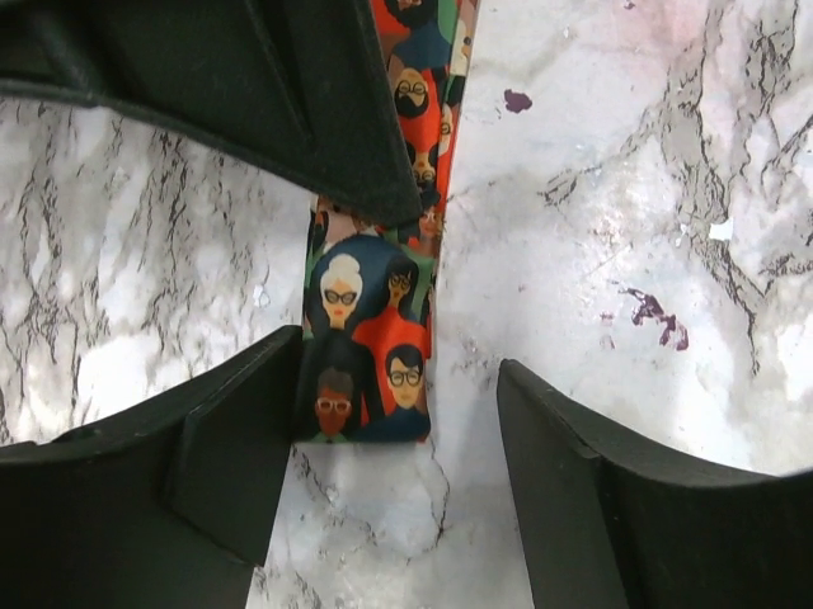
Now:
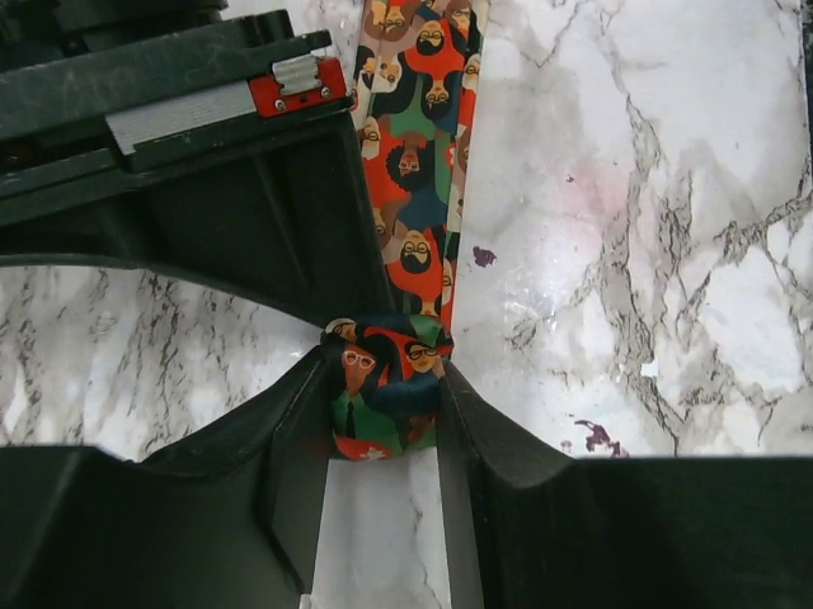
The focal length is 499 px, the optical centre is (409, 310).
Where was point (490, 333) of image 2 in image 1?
[521, 187]
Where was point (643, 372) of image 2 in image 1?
[712, 234]
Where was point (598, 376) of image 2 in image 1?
[653, 238]
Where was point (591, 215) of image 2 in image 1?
[654, 47]
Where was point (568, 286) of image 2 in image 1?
[620, 132]
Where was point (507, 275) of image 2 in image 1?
[544, 122]
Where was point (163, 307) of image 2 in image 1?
[172, 163]
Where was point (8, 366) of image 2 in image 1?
[33, 221]
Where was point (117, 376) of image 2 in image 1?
[129, 232]
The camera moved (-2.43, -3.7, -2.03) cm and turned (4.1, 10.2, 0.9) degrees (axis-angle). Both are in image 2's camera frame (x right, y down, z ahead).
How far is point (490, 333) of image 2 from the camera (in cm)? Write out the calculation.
Match in image 1: (521, 187)
Lens distortion: small
Corrected for the turn = (521, 187) rotated by (-4.1, -10.2, -0.9) degrees = (428, 226)
Shift in y = 226 − 333 = -107 px
Pixels from centre = 226 − 310 = -84 px
Depth = (focal length × move down − pixels from centre × move ahead) / shift = (499 × (-3.7) − (-84) × (-2.03)) / (-107) = (-1846.3 − 170.52) / (-107) = -2016.82 / (-107) = 18.8 cm
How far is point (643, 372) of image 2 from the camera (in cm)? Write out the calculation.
Match in image 1: (712, 234)
Lens distortion: small
Corrected for the turn = (712, 234) rotated by (-4.1, -10.2, -0.9) degrees = (599, 271)
Shift in y = 271 − 372 = -101 px
Pixels from centre = 271 − 310 = -39 px
Depth = (focal length × move down − pixels from centre × move ahead) / shift = (499 × (-3.7) − (-39) × (-2.03)) / (-101) = (-1846.3 − 79.17) / (-101) = -1925.47 / (-101) = 19.1 cm
